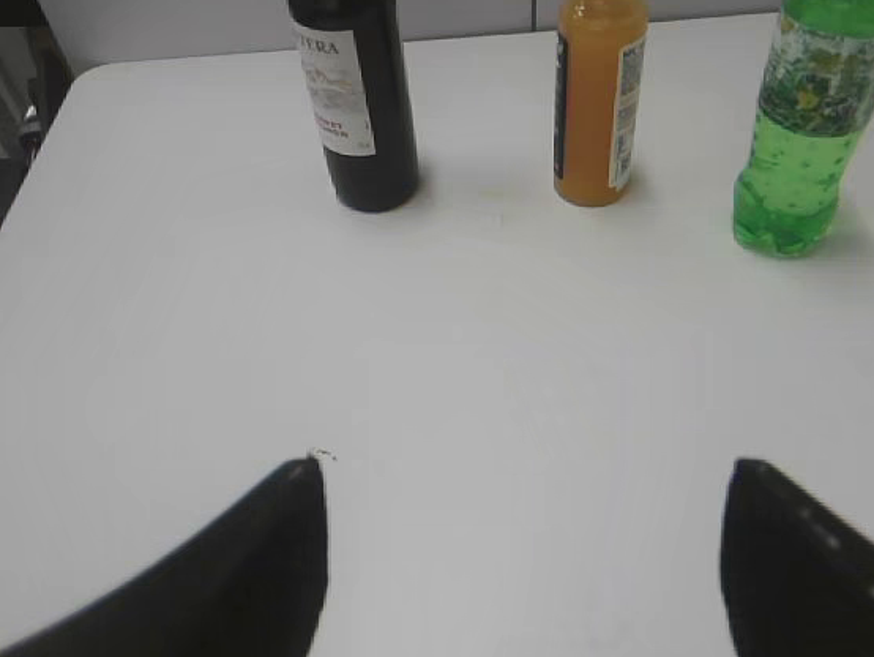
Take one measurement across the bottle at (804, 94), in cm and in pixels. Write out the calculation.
Actual span ≈ 5.4 cm
Edges: (763, 84), (871, 111)
Span in the image = √((871 − 763)² + (111 − 84)²) = 111 px
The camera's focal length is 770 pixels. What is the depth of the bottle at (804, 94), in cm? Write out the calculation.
Distance from the camera = focal length × actual span ÷ span in the image = 770 × 5.4 ÷ 111 = 37.5 cm
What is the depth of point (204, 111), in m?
0.592
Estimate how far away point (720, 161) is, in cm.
54.7
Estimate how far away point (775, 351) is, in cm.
42.5
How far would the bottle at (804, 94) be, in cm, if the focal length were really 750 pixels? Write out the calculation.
Distance from the camera = focal length × actual span ÷ span in the image = 750 × 5.4 ÷ 111 = 36.5 cm
